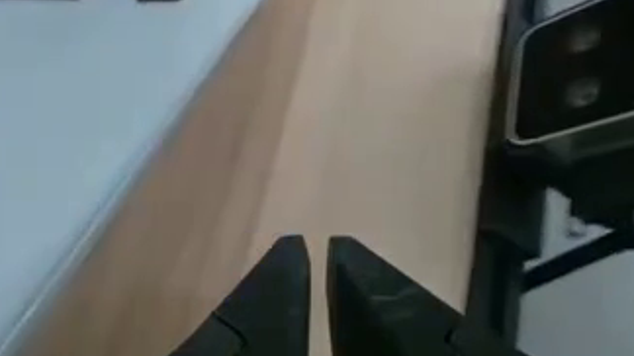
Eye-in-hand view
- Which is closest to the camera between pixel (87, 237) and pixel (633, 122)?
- Checking pixel (87, 237) against pixel (633, 122), the one with less depth is pixel (87, 237).
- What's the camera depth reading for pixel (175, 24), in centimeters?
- Pixel (175, 24) sits 14.0 cm from the camera.
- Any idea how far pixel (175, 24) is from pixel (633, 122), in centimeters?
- Pixel (175, 24) and pixel (633, 122) are 10.8 cm apart.
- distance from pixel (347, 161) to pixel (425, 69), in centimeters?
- The distance separating pixel (347, 161) and pixel (425, 69) is roughly 4.4 cm.
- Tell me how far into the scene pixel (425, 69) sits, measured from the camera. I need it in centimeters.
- Relative to the camera, pixel (425, 69) sits at a depth of 18.5 cm.
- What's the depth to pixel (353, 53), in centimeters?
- Pixel (353, 53) appears at a camera distance of 17.1 cm.
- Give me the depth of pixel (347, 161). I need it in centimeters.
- Looking through the camera, pixel (347, 161) is about 16.0 cm away.
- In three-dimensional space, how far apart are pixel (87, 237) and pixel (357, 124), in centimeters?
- The segment joining pixel (87, 237) and pixel (357, 124) has a length of 7.6 cm.
